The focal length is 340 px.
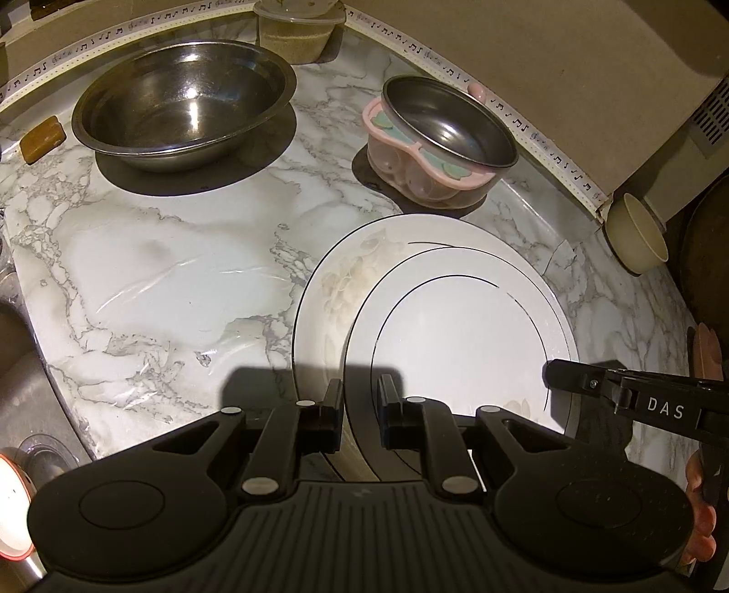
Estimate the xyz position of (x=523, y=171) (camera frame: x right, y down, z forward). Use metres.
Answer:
(0.176, -0.141, 0.318)

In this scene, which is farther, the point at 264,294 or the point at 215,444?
the point at 264,294

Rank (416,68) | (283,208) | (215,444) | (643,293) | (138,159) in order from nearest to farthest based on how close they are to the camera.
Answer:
(215,444) → (138,159) → (283,208) → (416,68) → (643,293)

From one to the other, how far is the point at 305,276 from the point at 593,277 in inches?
12.77

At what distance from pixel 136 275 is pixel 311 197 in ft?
0.47

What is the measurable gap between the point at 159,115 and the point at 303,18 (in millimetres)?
192

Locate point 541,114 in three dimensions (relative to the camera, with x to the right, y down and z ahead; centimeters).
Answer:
(18.8, -19.3, 27.6)

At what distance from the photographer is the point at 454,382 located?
0.612ft

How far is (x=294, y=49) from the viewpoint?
1.053 feet

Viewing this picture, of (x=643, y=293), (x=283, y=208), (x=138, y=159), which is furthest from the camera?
(x=643, y=293)

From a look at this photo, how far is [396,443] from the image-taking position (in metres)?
0.10

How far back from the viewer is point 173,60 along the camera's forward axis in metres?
0.23

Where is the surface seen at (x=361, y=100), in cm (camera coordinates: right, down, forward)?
(0.3, -22.7, 33.8)

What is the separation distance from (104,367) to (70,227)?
0.387 ft

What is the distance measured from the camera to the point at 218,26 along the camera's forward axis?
29.5cm

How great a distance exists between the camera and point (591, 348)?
278mm

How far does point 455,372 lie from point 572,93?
291 mm

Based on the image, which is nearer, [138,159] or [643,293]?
[138,159]

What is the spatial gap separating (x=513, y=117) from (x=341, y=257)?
0.882 feet

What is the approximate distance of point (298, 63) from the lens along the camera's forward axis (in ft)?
1.12

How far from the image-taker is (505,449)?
7.0 cm

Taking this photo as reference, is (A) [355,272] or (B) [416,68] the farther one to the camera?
(B) [416,68]

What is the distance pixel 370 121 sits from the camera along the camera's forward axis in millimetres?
212
